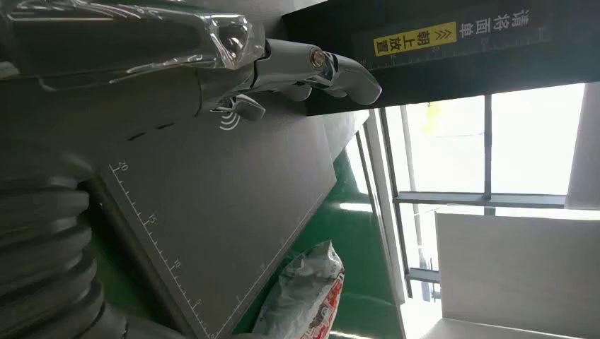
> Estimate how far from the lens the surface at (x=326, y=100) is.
18.7 inches
